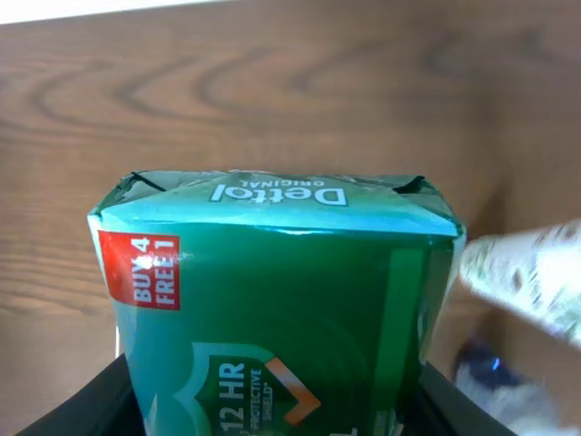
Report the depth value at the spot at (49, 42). 0.448 meters or so.
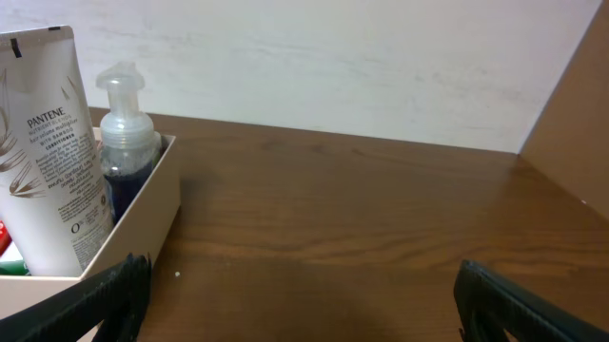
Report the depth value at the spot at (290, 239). 0.350 meters or so.
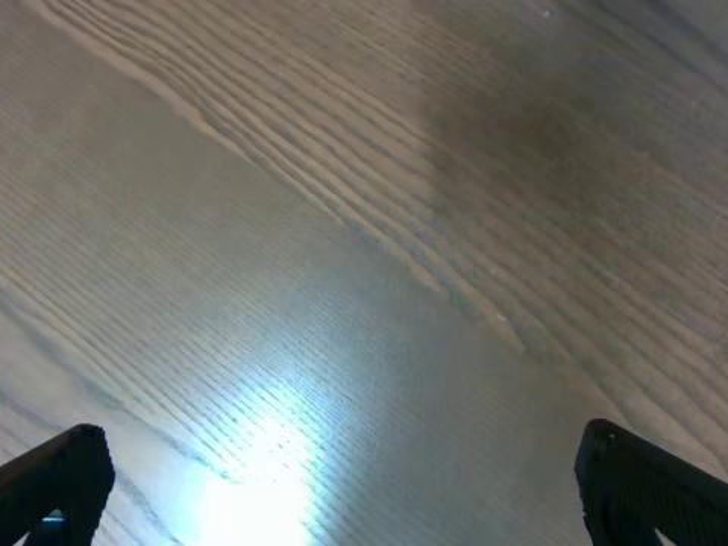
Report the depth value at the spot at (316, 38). 0.327 meters or so.
